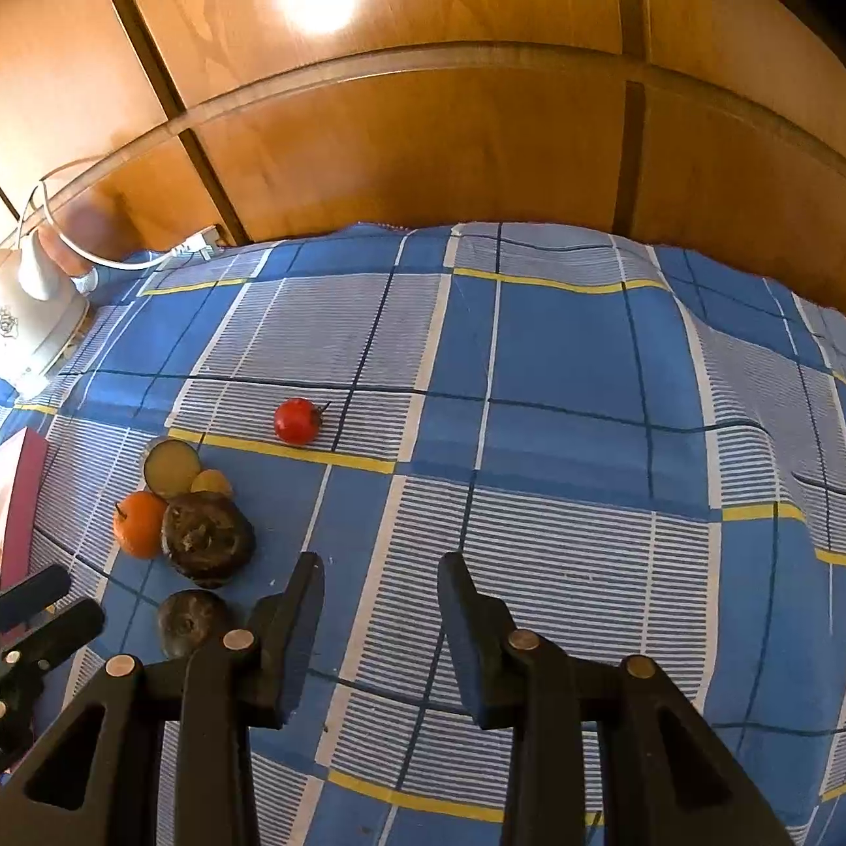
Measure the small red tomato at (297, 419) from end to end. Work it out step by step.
Real size ≈ 2.7 cm
Edges: (288, 443), (306, 398)
Apparent size = sqrt((306 - 288)^2 + (443 - 398)^2) = 48 px
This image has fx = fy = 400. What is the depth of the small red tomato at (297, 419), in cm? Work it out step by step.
Distance from the camera = focal length * real size / apparent size = 400 * 2.7 / 48 = 22.5 cm
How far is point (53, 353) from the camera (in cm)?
33.6
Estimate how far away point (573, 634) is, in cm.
15.0
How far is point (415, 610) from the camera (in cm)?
17.1
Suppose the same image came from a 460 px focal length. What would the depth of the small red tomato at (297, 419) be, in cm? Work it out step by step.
Distance from the camera = focal length * real size / apparent size = 460 * 2.7 / 48 = 25.9 cm
